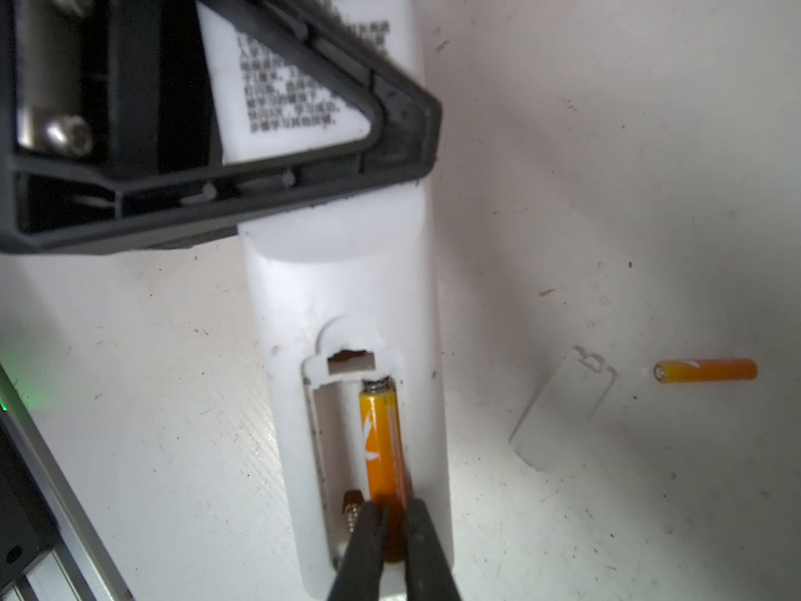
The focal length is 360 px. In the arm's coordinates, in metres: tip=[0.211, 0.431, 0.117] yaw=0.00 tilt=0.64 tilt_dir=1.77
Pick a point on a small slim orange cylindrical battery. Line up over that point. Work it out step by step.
Small slim orange cylindrical battery: pixel (379, 403)
Spot straight below the gripper: (418, 442)
Gap right in the picture ≈ -0.002 m
Gap up in the picture ≈ 0.027 m
Picture right, in the arm's axes = (cos(yaw), sin(yaw)) = (cos(0.00), sin(0.00)) = (1.000, 0.000)
Picture up, in the arm's axes = (-sin(yaw), cos(yaw)) = (0.000, 1.000)
Move = gap right * picture right + gap up * picture up = -0.002 * (1.000, 0.000) + 0.027 * (0.000, 1.000) = (-0.002, 0.027) m
Target = tip + move = (0.211, 0.431) + (-0.002, 0.027) = (0.209, 0.458) m
Distance to move = sqrt((-0.002)^2 + 0.027^2) = 0.027 m
Lined up before moving (within 0.02 m)? 0.027 >= 0.02, so no
